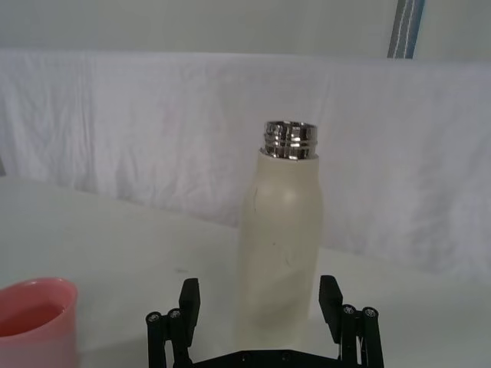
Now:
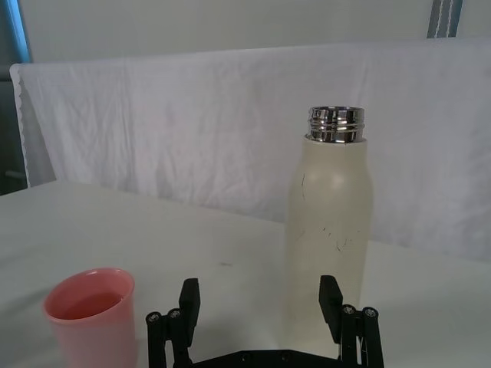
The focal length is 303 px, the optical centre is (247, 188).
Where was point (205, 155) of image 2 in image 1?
[169, 157]
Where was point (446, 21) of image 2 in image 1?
[404, 43]
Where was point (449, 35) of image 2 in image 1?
[406, 56]
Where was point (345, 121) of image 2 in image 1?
[298, 138]
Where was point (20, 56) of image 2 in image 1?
out of view
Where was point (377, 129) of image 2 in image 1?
[338, 141]
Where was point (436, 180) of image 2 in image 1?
[389, 192]
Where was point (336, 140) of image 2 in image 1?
[289, 156]
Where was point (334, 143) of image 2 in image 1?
[286, 159]
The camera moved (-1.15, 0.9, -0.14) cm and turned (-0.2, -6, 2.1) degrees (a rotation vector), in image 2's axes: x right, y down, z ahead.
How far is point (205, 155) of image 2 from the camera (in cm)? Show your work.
Match in image 1: (169, 157)
Lens distortion: small
With the camera's turn undone = (169, 157) rotated by (0.2, 6, -2.1) degrees = (201, 159)
Parallax in x = 201 - 205 = -4 px, too small to triangulate
Depth: about 66.8 cm
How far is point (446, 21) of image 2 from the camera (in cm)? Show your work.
Match in image 1: (404, 43)
Lens distortion: small
With the camera's turn undone = (404, 43) rotated by (0.2, 6, -2.1) degrees = (441, 26)
Parallax in x = 441 - 446 = -5 px, too small to triangulate
Depth: about 58.8 cm
